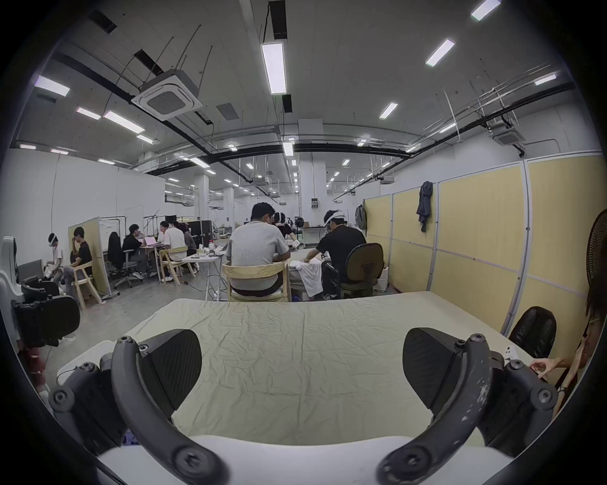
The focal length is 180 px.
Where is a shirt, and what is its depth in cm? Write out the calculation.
Position in the image: (340, 241)
Edges: (331, 262), (362, 234)
Size in the image = sqrt((362 - 331)**2 + (262 - 234)**2) = 42 px
Physical size ~ 43.0 cm
Distance from the camera = focal length * physical size / size in the image = 180 * 43.0 / 42 = 184.3 cm
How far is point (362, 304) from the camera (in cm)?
108.1
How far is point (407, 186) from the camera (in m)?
7.41
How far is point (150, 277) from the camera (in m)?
3.04
